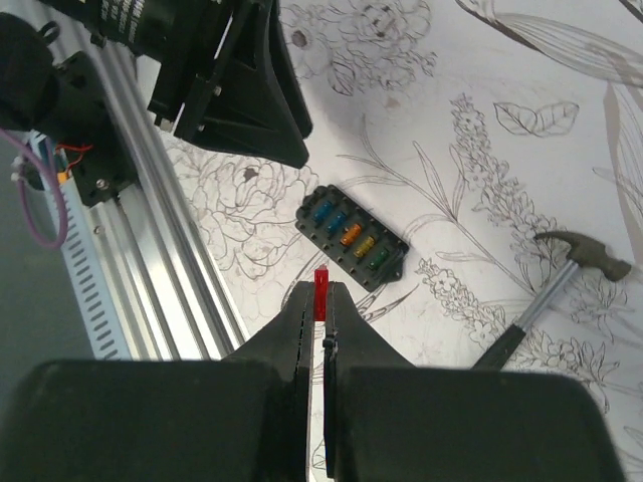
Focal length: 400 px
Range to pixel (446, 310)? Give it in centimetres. 32.4cm
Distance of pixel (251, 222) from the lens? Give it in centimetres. 38.8cm
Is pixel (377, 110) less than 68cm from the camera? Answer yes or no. yes
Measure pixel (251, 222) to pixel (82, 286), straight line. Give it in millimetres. 204mm
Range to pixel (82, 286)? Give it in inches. 16.6in
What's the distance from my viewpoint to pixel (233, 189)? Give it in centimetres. 40.1cm
